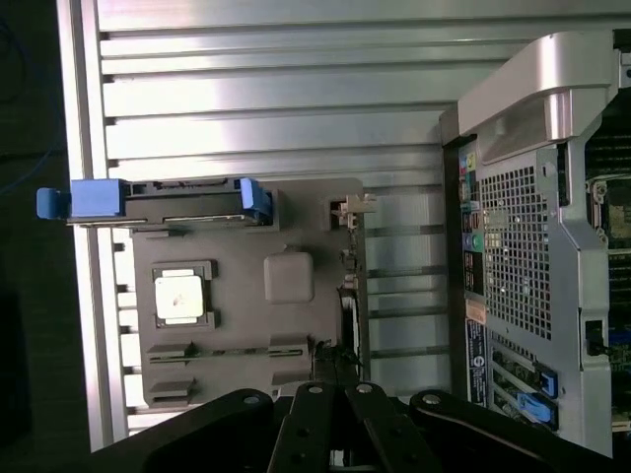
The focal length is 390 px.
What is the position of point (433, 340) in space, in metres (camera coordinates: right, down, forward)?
(0.117, 0.098, 0.382)

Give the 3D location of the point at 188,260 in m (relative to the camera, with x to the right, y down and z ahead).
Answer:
(-0.116, 0.018, 0.359)

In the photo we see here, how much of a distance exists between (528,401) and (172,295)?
29.3cm

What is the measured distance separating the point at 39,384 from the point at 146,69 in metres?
1.269

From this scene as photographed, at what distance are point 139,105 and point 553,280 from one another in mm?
373

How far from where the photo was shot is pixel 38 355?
3.985 ft

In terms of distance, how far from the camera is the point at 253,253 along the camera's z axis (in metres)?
0.366

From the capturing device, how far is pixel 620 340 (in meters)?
0.366

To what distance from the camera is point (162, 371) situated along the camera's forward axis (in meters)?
0.364

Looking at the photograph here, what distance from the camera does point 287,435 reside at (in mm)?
82

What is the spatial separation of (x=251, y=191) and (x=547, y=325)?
201 mm

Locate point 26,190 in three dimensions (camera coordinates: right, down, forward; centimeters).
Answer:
(-90.7, -15.8, 120.6)

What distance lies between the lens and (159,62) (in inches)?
14.47

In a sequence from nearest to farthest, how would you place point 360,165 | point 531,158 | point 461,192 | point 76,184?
point 76,184 < point 531,158 < point 461,192 < point 360,165

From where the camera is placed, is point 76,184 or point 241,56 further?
point 241,56

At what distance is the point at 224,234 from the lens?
1.195 feet

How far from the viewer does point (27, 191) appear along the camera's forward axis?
3.956 feet

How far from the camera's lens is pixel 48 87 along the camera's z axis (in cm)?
120.1

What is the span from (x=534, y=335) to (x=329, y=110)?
25.7 centimetres

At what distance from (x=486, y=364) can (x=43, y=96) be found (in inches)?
56.32

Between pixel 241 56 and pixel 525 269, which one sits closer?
pixel 525 269

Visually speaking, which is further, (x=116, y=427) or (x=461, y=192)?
(x=116, y=427)

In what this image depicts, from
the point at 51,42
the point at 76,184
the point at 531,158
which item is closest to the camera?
the point at 76,184
